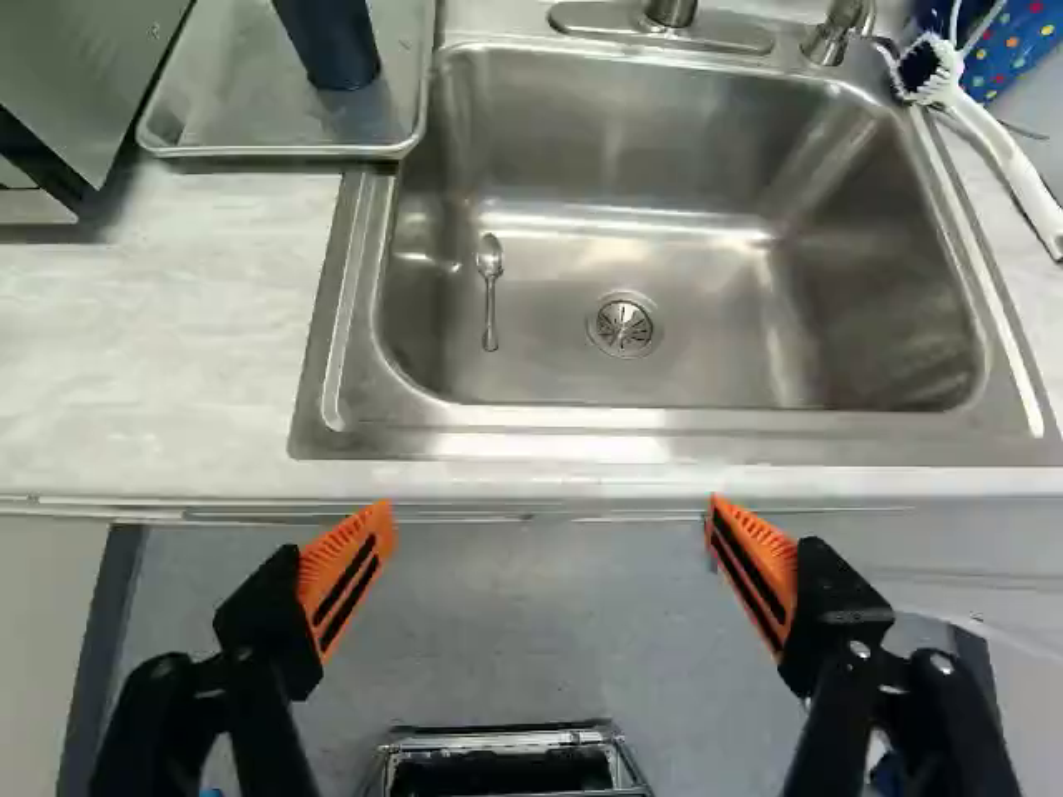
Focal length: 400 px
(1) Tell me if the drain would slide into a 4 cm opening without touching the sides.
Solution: Nope.
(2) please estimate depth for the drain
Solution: 56.1 cm.
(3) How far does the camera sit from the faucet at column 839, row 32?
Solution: 41.5 cm.
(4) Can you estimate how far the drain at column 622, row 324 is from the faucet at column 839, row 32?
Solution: 38.6 cm.
